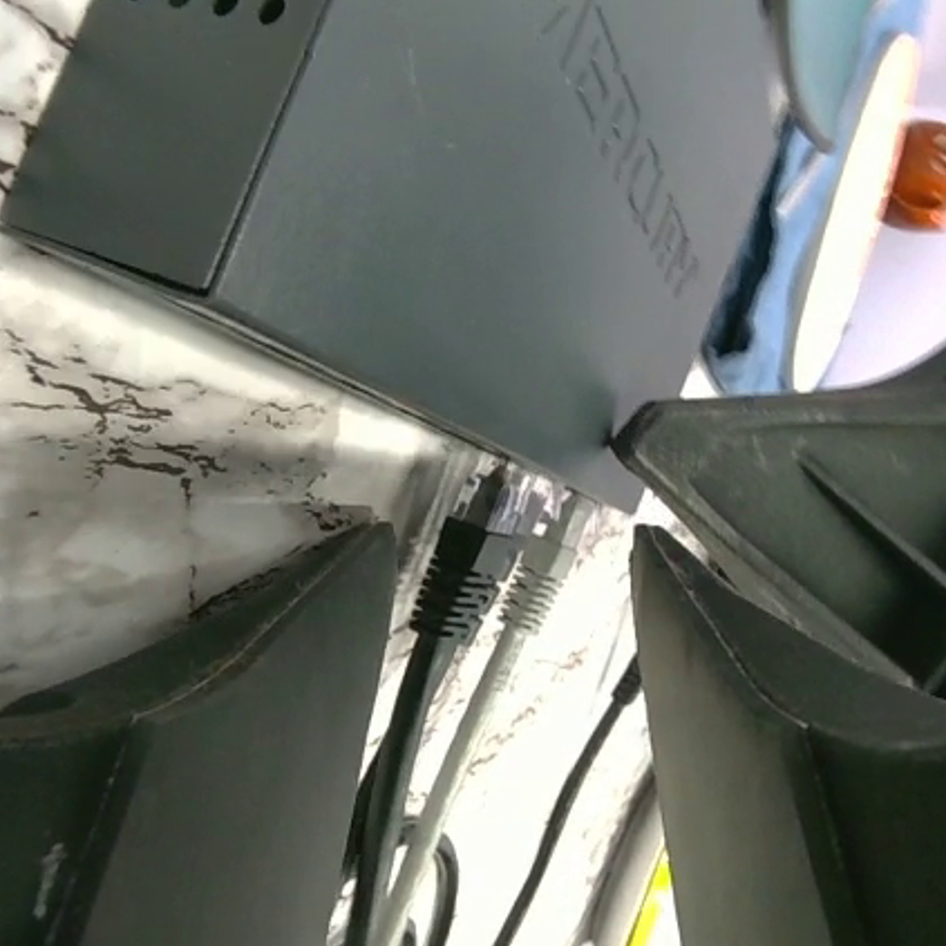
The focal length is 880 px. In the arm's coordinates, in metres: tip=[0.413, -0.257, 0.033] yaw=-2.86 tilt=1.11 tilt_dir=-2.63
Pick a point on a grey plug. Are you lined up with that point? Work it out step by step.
Grey plug: at (531, 591)
Where the gripper would land if it went straight down: (397, 512)
Offset right in the picture ≈ 0.025 m
Offset up in the picture ≈ -0.039 m
Picture right, in the arm's axes = (cos(yaw), sin(yaw)) = (cos(-2.86), sin(-2.86)) = (-0.961, -0.278)
Picture up, in the arm's axes = (-sin(yaw), cos(yaw)) = (0.278, -0.961)
Move = offset right × picture right + offset up × picture up = 0.025 × (-0.961, -0.278) + (-0.039) × (0.278, -0.961) = (-0.035, 0.031) m
New position = tip + move = (0.413, -0.257) + (-0.035, 0.031) = (0.378, -0.226) m
Distance to move = √((-0.035)² + 0.031²) = 0.047 m
Lined up (within 0.02 m)? 0.047 ≥ 0.02, so no
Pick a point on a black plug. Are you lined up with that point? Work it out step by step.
Black plug: at (455, 569)
Where the gripper would land if it went straight down: (397, 512)
Offset right in the picture ≈ -0.002 m
Offset up in the picture ≈ -0.007 m
Picture right, in the arm's axes = (cos(yaw), sin(yaw)) = (cos(-2.86), sin(-2.86)) = (-0.961, -0.278)
Picture up, in the arm's axes = (-sin(yaw), cos(yaw)) = (0.278, -0.961)
Move = offset right × picture right + offset up × picture up = -0.002 × (-0.961, -0.278) + (-0.007) × (0.278, -0.961) = (0.000, 0.007) m
New position = tip + move = (0.413, -0.257) + (0.000, 0.007) = (0.413, -0.250) m
Distance to move = √(0.000² + 0.007²) = 0.007 m
Lined up (within 0.02 m)? 0.007 < 0.02, so yes
